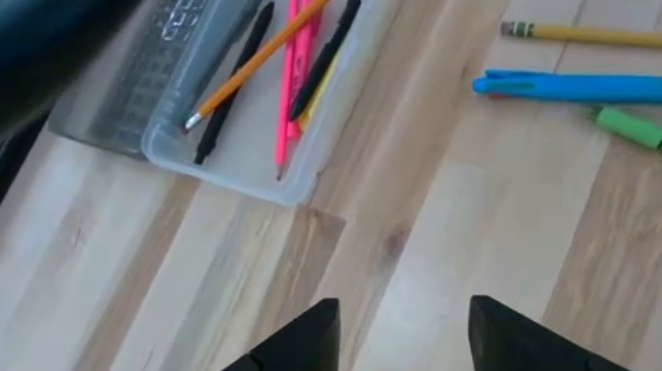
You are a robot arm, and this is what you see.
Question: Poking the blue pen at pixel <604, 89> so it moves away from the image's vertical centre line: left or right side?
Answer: Left.

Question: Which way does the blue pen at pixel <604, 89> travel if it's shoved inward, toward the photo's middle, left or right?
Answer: Left.

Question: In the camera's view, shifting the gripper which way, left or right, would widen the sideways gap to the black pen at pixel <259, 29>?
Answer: Right.

